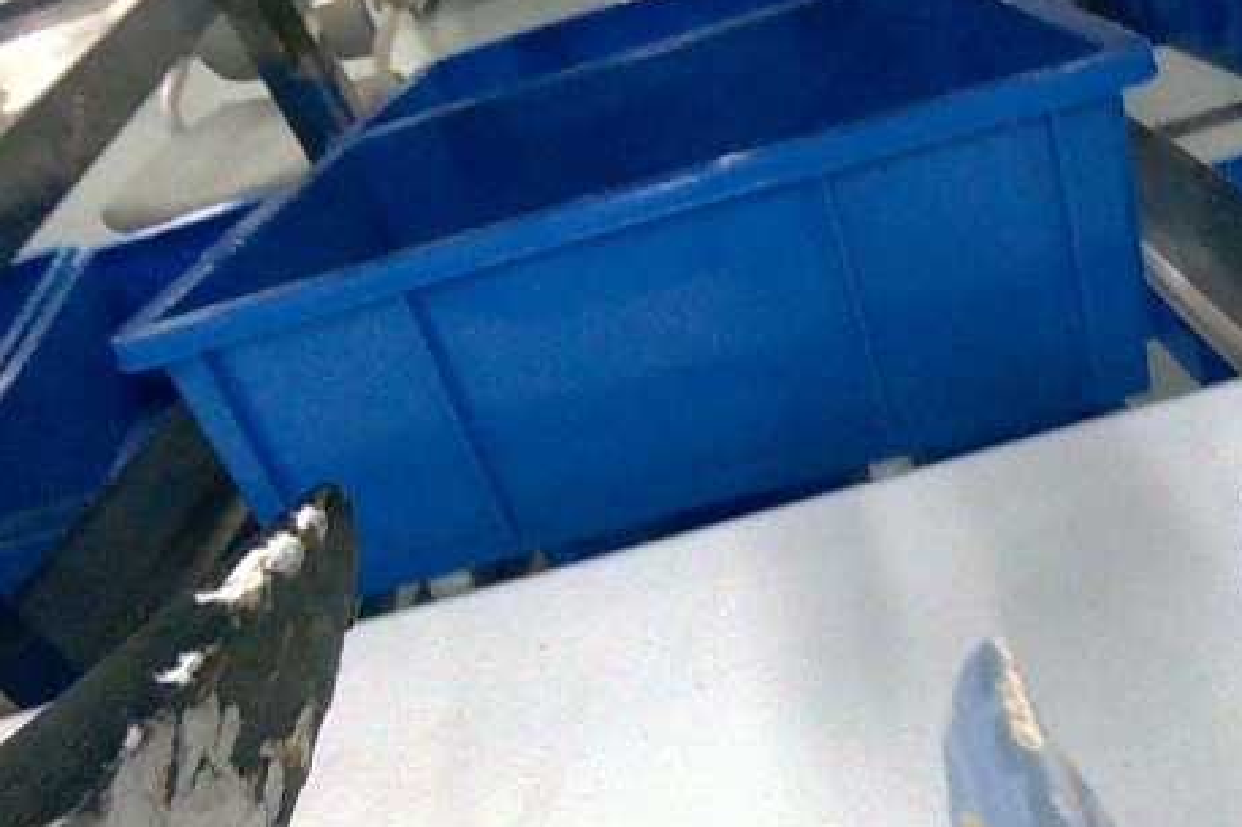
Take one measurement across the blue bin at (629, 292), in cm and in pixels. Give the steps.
Real span ≈ 43.0 cm
Edge pixels: (193, 411), (1125, 159)
Span in the image = √((1125 − 193)² + (411 − 159)²) = 965 px
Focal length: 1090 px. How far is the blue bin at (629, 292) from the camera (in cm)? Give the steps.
Distance = focal length × real span ÷ span in the image = 1090 × 43.0 ÷ 965 = 48.6 cm
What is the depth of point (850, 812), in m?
0.338
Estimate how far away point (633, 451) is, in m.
0.511
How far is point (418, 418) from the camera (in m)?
0.498
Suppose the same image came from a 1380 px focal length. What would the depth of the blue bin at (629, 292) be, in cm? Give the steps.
Distance = focal length × real span ÷ span in the image = 1380 × 43.0 ÷ 965 = 61.5 cm
